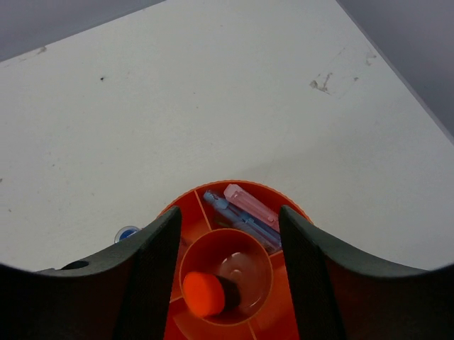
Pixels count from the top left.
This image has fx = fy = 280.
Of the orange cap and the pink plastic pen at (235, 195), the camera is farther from the pink plastic pen.
